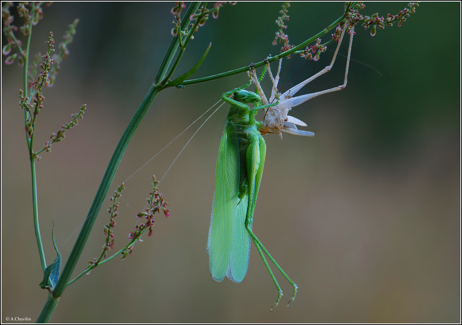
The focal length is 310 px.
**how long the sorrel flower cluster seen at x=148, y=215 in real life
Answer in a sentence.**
The span of the sorrel flower cluster seen at x=148, y=215 along its longest direction is 21 mm.

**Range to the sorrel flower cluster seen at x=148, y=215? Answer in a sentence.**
The distance from the camera to the sorrel flower cluster seen at x=148, y=215 is 78 mm.

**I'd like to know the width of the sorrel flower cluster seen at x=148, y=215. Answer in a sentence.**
The width of the sorrel flower cluster seen at x=148, y=215 is 7 mm.

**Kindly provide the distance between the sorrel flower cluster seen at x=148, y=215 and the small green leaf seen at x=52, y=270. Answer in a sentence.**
The distance of the sorrel flower cluster seen at x=148, y=215 from the small green leaf seen at x=52, y=270 is about 28 mm.

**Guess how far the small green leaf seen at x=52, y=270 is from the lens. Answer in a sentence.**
The distance between the lens and the small green leaf seen at x=52, y=270 is 77 mm.

